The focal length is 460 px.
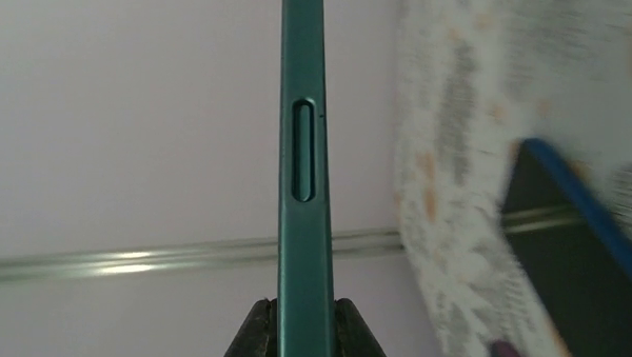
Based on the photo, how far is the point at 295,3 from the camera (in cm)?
9.1

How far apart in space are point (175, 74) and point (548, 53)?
0.429 m

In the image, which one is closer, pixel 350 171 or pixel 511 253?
pixel 511 253

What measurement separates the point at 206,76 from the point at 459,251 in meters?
0.350

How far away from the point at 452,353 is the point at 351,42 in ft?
1.154

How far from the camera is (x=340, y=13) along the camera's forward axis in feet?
1.710

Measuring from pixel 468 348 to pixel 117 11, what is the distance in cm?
49.6

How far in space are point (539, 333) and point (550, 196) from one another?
0.294ft

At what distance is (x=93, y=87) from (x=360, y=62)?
0.330m

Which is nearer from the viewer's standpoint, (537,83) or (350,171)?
(537,83)

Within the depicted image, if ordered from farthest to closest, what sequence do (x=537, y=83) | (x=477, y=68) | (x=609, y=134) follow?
(x=477, y=68)
(x=537, y=83)
(x=609, y=134)

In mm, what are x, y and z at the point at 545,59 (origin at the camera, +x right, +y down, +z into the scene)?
(116, -61, 233)

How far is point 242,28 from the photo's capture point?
52.1cm

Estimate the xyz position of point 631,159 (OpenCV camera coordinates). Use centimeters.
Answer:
(12.2, -0.8, 18.1)

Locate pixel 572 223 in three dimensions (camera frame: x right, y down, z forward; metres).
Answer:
(0.115, 0.020, 0.211)

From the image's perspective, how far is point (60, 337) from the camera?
1.873ft

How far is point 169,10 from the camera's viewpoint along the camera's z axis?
19.79 inches

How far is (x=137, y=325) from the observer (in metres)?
0.583

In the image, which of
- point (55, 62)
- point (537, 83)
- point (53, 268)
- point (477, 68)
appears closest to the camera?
point (537, 83)

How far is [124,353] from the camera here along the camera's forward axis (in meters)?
0.547

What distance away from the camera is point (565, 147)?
22.5cm

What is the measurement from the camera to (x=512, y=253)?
0.898 ft
